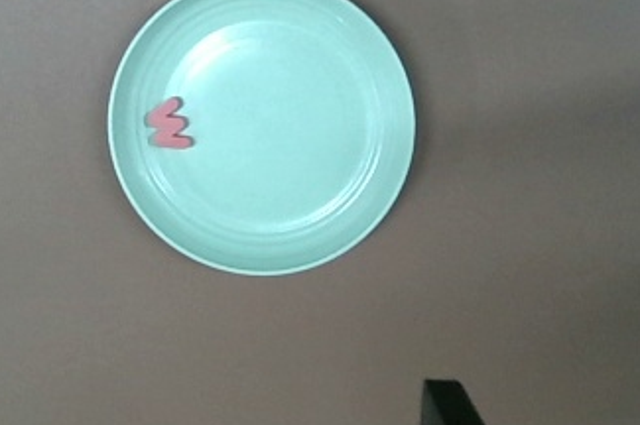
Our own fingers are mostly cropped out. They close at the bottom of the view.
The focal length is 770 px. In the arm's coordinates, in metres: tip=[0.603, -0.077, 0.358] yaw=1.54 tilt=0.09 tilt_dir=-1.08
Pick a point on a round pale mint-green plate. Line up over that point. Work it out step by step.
Round pale mint-green plate: pixel (264, 111)
Going straight down, the gripper lands at: (274, 148)
Offset right in the picture ≈ -0.006 m
Offset up in the picture ≈ 0.025 m
Picture right, in the arm's axes = (cos(yaw), sin(yaw)) = (cos(1.54), sin(1.54)) = (0.031, 1.000)
Picture up, in the arm's axes = (-sin(yaw), cos(yaw)) = (-1.000, 0.031)
Move = offset right * picture right + offset up * picture up = -0.006 * (0.031, 1.000) + 0.025 * (-1.000, 0.031) = (-0.025, -0.005) m
New position = tip + move = (0.603, -0.077) + (-0.025, -0.005) = (0.578, -0.082) m
Length of the move = sqrt((-0.025)^2 + (-0.005)^2) = 0.025 m
Lined up before the move (within 0.02 m)? 0.025 >= 0.02, so no
